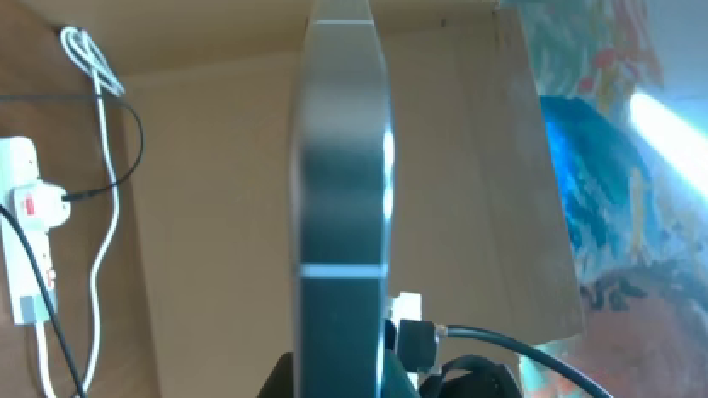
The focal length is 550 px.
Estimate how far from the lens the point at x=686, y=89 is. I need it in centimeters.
243.8 cm
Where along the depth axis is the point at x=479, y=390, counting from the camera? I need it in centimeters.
31.4 cm
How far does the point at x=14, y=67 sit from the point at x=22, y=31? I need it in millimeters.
62 mm
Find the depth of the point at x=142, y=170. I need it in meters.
0.996 m
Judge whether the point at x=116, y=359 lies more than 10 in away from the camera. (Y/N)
Y
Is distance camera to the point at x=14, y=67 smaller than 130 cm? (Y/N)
Y
